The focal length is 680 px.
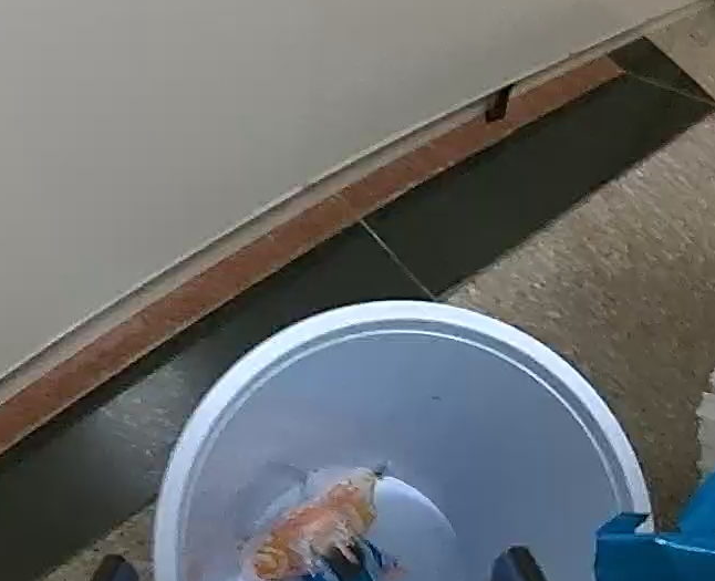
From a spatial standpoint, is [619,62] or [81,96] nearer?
[81,96]

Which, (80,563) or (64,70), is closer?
(64,70)

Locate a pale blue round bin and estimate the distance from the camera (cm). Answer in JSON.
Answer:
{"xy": [195, 470], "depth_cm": 30.6}

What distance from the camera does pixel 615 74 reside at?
0.86 m

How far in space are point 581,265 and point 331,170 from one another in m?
0.29

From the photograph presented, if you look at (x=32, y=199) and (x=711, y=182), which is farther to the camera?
(x=711, y=182)

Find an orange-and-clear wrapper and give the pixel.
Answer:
(313, 526)

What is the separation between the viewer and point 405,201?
708mm

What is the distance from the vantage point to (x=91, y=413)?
0.56 metres

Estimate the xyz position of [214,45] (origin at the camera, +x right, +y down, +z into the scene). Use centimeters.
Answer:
(-8.3, -14.8, 38.3)

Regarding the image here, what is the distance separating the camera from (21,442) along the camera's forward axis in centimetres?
54.1

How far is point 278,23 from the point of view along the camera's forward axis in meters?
0.40

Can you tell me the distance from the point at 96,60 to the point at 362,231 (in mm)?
388

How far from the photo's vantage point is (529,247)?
27.59 inches

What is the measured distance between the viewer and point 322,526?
495 mm

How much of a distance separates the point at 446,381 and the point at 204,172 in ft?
0.75

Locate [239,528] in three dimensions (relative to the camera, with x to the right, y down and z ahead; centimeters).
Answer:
(-8.5, 17.1, 46.4)

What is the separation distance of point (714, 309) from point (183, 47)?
24.59 inches

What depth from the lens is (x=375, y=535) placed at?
50.1 cm
